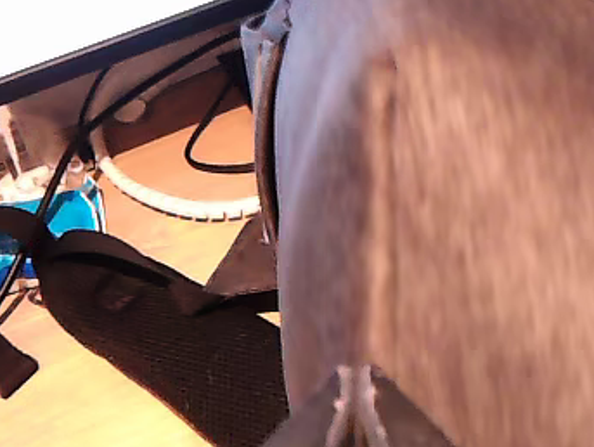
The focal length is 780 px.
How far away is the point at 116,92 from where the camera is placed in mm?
613

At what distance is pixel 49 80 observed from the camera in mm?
494

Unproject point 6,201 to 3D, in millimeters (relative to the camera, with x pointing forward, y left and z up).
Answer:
(561, 204, 15)

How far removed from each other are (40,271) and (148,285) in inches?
2.94

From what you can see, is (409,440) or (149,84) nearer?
(409,440)

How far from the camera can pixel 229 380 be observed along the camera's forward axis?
1.441ft

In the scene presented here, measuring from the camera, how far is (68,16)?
0.476 meters

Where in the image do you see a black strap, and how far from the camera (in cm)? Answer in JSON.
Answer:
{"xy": [168, 333], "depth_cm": 46.7}

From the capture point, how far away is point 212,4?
51.0 centimetres

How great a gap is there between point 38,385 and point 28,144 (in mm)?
197

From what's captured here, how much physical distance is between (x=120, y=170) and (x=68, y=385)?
17.7 cm

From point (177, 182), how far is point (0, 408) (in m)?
0.195

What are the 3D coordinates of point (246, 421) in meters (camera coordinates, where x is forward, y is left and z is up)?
(0.422, 0.027, -0.106)

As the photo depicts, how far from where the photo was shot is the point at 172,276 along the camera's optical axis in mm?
489

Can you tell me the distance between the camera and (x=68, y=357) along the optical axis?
488mm

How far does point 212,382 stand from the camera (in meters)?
0.441

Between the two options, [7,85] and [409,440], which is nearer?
[409,440]
